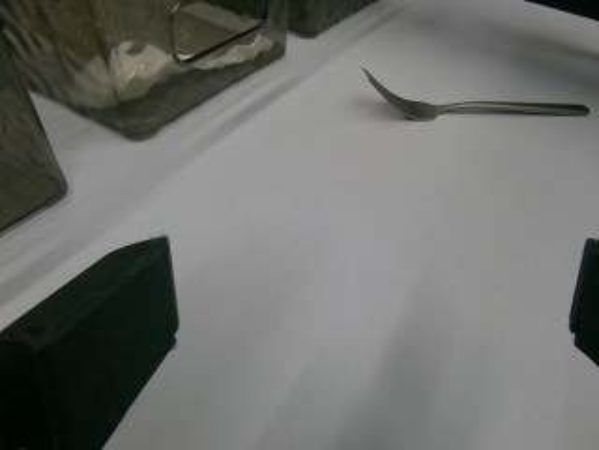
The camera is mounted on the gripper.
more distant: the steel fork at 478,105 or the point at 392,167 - The steel fork at 478,105.
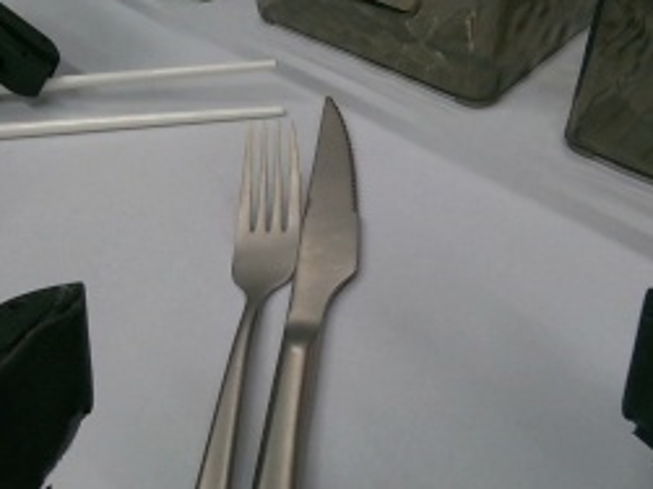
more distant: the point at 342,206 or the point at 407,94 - The point at 407,94.
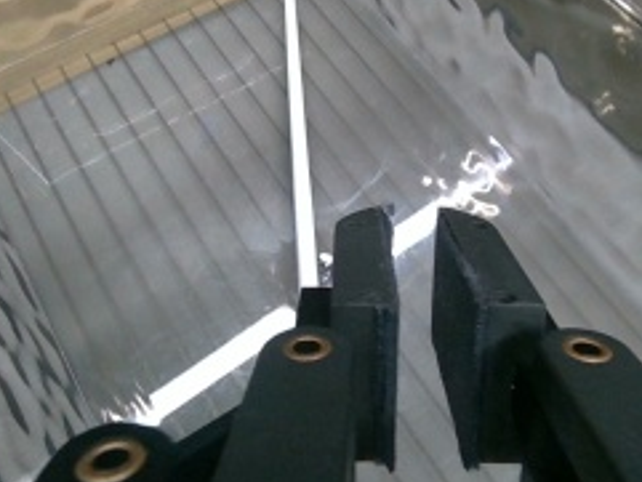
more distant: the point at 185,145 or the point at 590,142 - The point at 185,145.
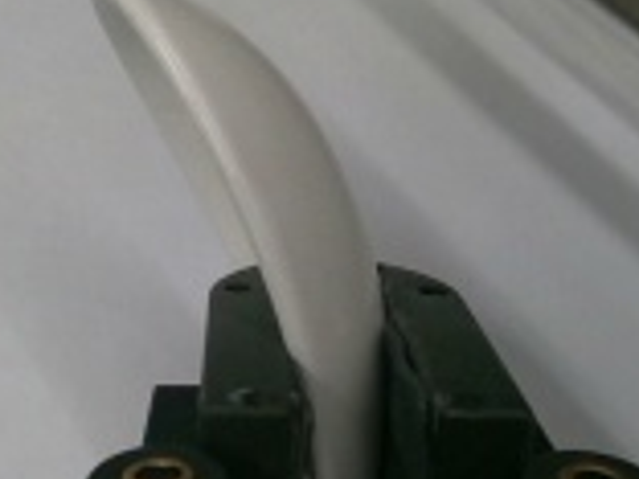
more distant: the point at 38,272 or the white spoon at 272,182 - The point at 38,272.
